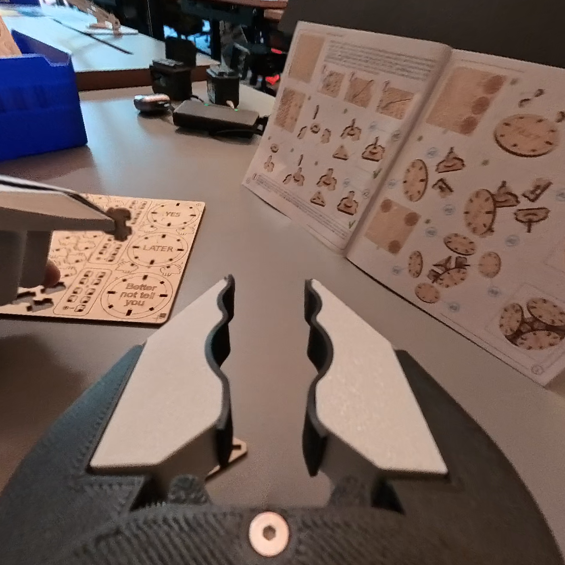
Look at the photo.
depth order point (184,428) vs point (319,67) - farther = point (319,67)
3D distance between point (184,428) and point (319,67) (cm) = 36
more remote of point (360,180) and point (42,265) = point (360,180)
